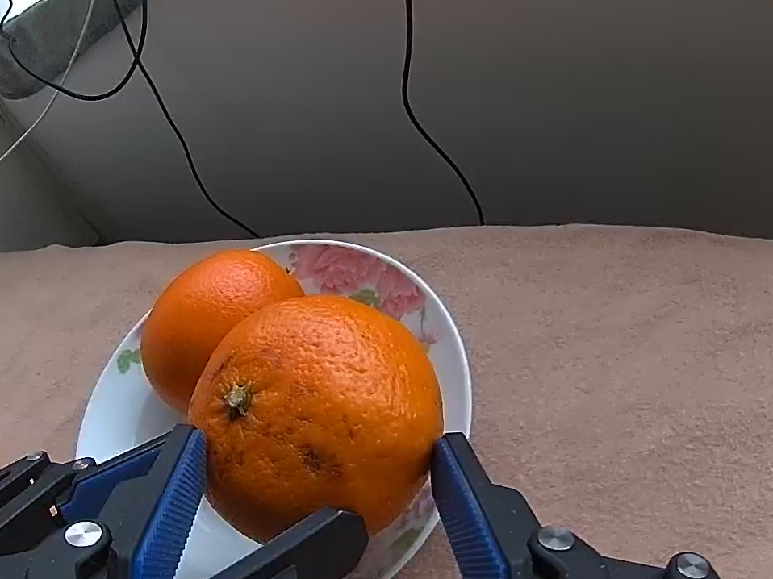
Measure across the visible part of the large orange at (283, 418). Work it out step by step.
True size ≈ 6.3 cm
Opposite edges: (193, 424), (441, 408)
Size in the image = √((441 − 193)² + (424 − 408)²) = 249 px
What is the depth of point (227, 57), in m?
0.349
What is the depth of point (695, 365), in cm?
15.9
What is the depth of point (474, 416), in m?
0.189
